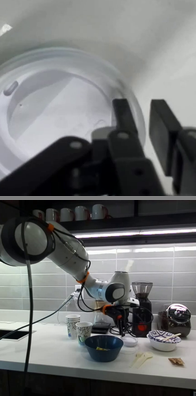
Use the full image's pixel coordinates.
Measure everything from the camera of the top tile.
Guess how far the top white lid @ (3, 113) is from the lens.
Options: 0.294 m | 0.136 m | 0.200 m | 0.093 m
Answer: 0.200 m
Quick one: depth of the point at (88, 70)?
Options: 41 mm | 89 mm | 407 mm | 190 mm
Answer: 190 mm
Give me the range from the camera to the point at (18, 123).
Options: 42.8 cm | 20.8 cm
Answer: 20.8 cm
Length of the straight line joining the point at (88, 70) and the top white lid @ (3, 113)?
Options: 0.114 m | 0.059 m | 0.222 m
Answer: 0.059 m
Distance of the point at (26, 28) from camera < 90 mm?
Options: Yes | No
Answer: No
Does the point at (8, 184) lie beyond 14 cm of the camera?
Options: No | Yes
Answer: No
